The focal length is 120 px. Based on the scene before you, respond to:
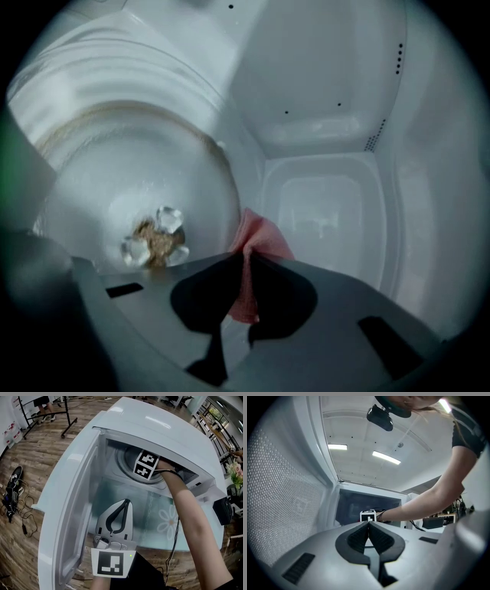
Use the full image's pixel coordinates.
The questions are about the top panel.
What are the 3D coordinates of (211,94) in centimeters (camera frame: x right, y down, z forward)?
(-3.3, -9.3, 8.3)

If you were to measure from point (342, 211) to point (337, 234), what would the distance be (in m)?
0.031

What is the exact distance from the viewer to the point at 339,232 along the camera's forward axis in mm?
126

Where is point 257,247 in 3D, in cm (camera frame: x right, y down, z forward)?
(1.0, 5.2, 10.9)

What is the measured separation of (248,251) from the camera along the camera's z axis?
4.07 inches

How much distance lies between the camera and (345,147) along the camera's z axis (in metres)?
0.124

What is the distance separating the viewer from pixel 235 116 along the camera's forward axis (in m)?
0.113

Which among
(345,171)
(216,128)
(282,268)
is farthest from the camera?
(345,171)

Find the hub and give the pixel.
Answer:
(153, 238)

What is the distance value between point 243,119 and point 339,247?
0.203 meters

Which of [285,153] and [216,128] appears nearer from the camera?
[216,128]

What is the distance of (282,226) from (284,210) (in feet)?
0.083

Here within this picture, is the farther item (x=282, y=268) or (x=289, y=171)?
(x=289, y=171)

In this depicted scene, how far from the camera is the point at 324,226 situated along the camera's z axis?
0.138 m

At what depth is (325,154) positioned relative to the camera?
0.478 ft

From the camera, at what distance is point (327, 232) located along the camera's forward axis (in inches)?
5.25

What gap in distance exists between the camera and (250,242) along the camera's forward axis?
0.109 m

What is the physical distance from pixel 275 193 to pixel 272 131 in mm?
92
